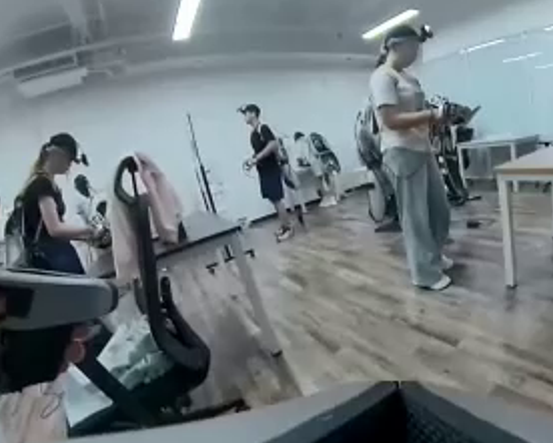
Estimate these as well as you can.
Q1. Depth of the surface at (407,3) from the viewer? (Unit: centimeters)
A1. I'd say 457.4 centimeters.

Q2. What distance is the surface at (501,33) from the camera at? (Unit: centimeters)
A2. Somewhere near 336.2 centimeters.

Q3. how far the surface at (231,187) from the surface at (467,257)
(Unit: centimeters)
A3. About 421.0 centimeters.

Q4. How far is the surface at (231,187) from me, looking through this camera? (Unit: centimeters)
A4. Estimated at 545.6 centimeters.

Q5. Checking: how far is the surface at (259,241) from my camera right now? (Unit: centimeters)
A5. Looks like 445.2 centimeters.

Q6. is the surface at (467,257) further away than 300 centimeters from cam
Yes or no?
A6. no

